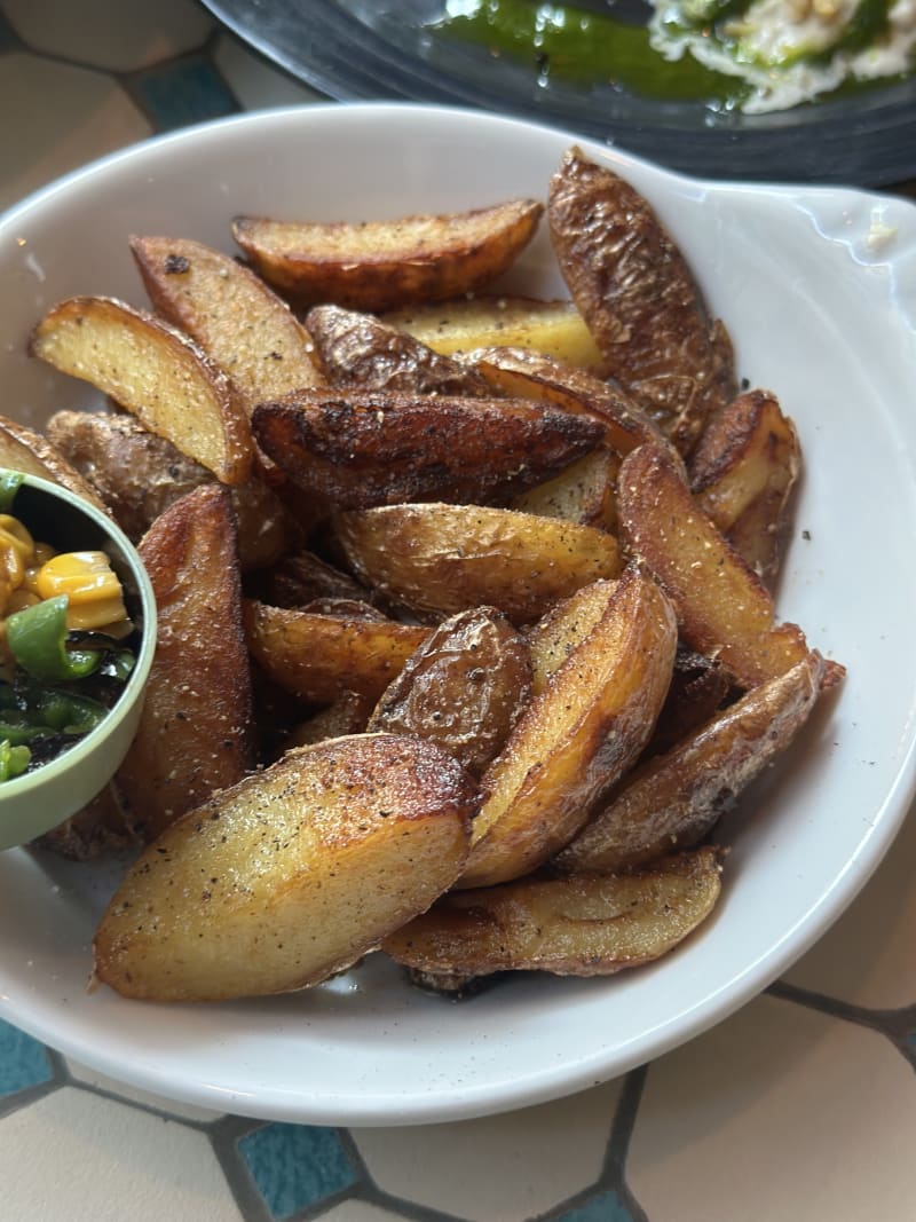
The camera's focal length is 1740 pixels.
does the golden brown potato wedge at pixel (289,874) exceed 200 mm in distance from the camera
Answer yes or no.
Yes.
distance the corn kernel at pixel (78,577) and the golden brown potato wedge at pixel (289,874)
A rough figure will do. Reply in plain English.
It's about 66 mm.
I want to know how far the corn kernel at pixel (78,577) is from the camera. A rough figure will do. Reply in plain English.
Close to 313 mm.
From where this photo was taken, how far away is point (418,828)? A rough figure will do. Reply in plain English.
305 mm or so.
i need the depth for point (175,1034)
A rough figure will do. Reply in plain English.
Depth: 324 mm.
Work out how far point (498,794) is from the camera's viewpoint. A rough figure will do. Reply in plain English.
321 mm, roughly.
